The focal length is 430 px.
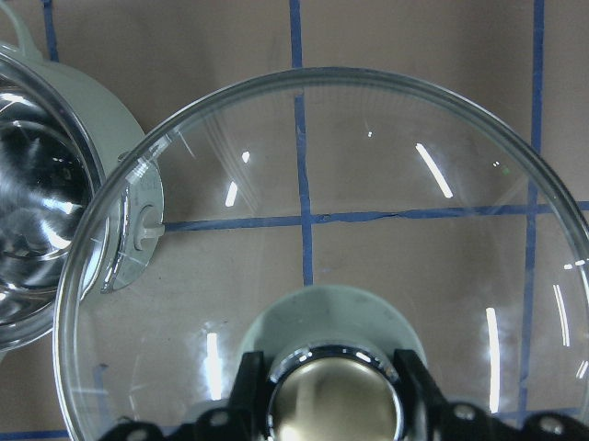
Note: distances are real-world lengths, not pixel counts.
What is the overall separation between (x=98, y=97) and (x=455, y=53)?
1.090 feet

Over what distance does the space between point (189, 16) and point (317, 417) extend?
40.4 cm

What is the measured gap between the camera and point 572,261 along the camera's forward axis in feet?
0.628

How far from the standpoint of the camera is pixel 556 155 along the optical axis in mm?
435

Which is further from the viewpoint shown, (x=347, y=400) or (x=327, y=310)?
(x=327, y=310)

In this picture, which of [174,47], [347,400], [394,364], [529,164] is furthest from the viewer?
[174,47]

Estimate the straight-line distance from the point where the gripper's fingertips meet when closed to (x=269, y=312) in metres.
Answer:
0.032

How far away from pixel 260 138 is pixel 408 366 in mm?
324

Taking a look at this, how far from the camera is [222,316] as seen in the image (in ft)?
1.529

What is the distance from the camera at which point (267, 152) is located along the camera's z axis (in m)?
0.436

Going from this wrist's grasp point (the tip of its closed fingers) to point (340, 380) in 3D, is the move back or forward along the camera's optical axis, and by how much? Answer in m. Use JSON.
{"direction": "back", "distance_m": 0.032}

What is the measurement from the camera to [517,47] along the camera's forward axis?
419mm

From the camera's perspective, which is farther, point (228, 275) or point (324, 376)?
point (228, 275)

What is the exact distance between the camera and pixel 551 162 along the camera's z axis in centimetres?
43.7

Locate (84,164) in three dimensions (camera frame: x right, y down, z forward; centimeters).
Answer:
(-15.5, -4.1, 31.3)

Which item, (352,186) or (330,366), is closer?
(330,366)

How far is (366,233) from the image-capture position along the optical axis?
0.450 meters

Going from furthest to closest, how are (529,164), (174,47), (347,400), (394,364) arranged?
(174,47), (529,164), (394,364), (347,400)

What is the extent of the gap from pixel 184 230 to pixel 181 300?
0.078 meters

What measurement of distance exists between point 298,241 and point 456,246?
0.167 m

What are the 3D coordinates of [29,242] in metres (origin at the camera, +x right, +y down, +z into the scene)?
(-0.255, 0.021, 0.409)

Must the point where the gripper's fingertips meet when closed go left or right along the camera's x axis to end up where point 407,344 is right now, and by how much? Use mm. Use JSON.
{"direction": "right", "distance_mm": 28}

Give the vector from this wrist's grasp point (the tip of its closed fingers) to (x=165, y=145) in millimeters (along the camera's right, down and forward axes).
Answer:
(-74, -93, 43)

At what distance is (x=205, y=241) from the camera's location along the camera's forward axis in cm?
45.3

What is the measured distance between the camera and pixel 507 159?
19.3 centimetres

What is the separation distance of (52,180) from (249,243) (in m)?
0.198

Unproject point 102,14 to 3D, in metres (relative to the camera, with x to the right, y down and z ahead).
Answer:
(-0.190, -0.202, 0.417)
